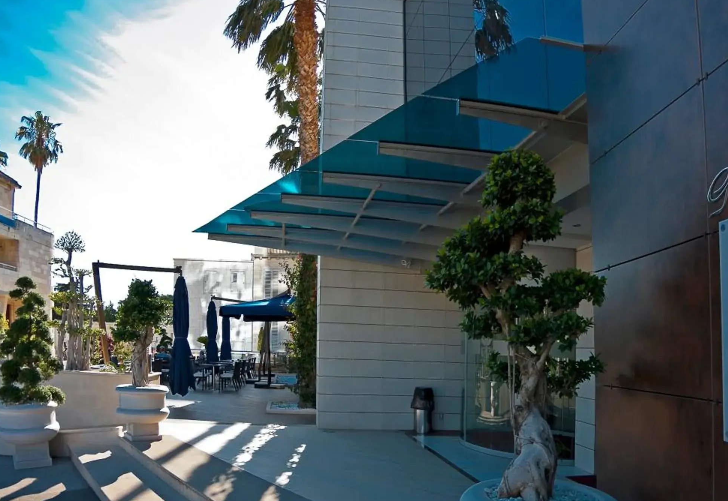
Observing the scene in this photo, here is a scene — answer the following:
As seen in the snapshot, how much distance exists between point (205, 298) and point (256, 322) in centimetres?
429

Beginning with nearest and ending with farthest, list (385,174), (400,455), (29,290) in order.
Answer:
(385,174) < (400,455) < (29,290)

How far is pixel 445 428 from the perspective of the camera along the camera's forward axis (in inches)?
421

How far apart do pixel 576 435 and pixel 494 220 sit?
5585mm

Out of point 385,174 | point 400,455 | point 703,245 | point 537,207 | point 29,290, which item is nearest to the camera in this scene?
point 703,245

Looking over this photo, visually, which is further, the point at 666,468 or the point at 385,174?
the point at 385,174

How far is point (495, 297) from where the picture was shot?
3442 millimetres

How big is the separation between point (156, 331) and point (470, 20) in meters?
6.65

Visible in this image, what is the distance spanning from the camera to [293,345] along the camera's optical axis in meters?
13.2

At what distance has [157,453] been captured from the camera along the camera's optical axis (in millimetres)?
8032

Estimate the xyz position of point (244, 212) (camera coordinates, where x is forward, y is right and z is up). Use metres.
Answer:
(8.96, -1.71, 0.54)

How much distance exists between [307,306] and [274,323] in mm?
12765

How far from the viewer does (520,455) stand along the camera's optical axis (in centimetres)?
326

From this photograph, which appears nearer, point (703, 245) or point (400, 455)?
point (703, 245)

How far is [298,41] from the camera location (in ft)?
47.4

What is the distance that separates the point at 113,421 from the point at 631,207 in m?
10.3

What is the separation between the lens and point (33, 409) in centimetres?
891

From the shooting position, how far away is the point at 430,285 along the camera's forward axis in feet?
12.6

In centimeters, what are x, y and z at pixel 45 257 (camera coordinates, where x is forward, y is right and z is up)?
(4135, -2071, -54)

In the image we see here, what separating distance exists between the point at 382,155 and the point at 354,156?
316mm

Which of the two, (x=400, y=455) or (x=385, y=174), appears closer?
(x=385, y=174)

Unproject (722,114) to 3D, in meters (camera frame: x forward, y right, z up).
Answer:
(2.75, 1.70, 0.64)

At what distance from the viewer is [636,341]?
343 cm
